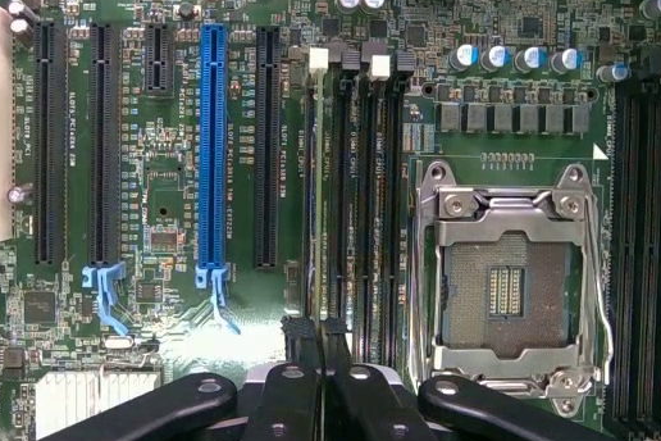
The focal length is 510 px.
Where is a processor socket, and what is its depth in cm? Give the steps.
Pixel: (507, 312)
Endpoints: (410, 285), (602, 290)
Span in pixels = √((602 - 410)² + (290 - 285)²) = 192 px
Actual span ≈ 7.8 cm
Depth = focal length · actual span / span in pixels = 510 · 7.8 / 192 = 20.7 cm
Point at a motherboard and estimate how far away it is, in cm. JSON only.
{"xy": [195, 135], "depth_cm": 19.5}
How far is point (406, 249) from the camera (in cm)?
19.8
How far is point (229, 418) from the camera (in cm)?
9.3
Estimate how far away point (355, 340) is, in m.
0.197
